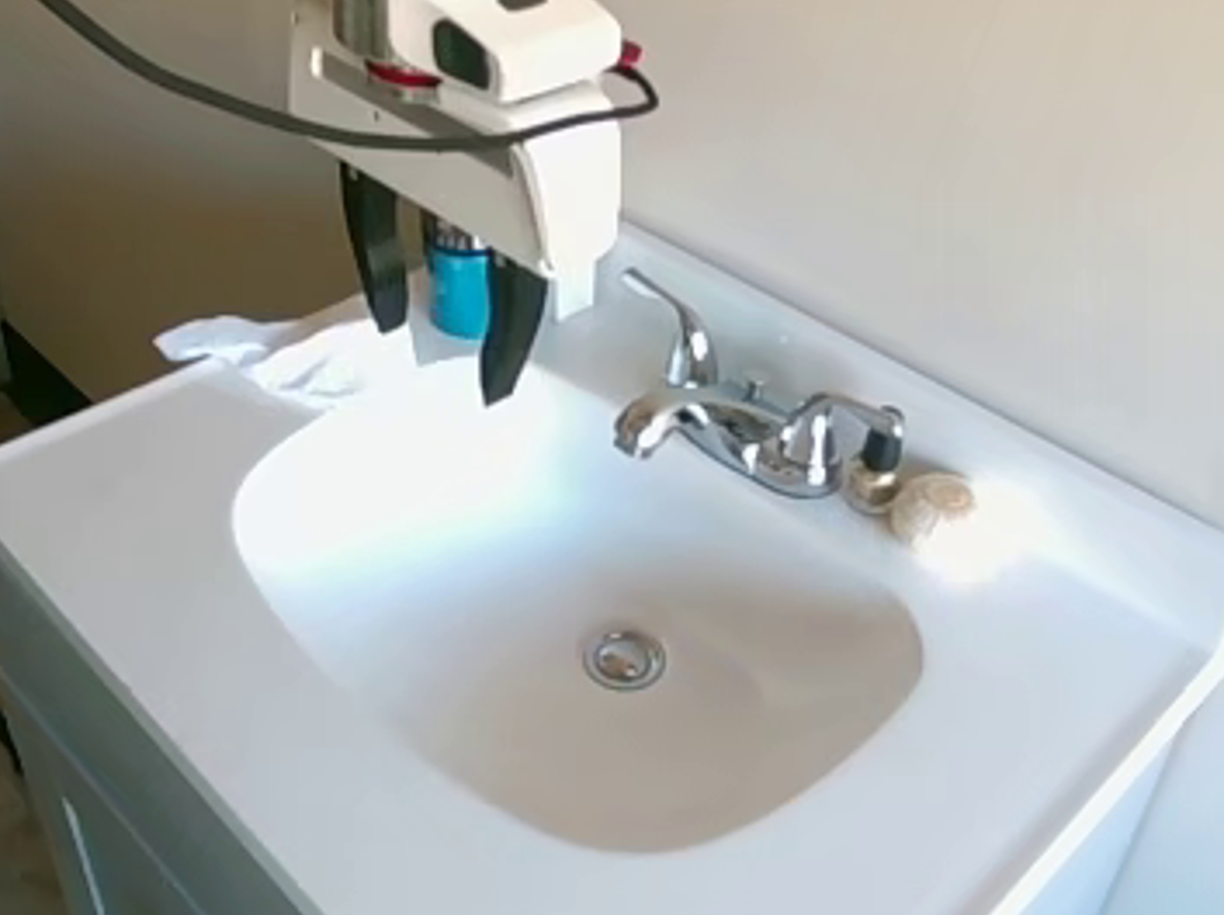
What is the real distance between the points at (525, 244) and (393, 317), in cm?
15.6
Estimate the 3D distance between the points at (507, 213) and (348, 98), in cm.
11.5
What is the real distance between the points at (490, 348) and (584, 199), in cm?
10.8
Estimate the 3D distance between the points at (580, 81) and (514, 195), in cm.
5.5
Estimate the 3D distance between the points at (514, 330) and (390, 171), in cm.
9.3
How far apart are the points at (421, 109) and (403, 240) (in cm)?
10.6
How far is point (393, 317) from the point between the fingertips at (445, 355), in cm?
4.0
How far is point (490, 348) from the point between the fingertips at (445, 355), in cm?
5.9
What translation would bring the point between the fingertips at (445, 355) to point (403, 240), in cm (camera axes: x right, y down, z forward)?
-2.1, -5.8, 0.1
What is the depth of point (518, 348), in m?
0.64
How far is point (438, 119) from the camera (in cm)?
59.3
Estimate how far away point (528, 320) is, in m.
0.64
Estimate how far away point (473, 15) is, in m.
0.53
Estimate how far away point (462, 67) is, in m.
0.54
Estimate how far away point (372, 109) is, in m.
0.62
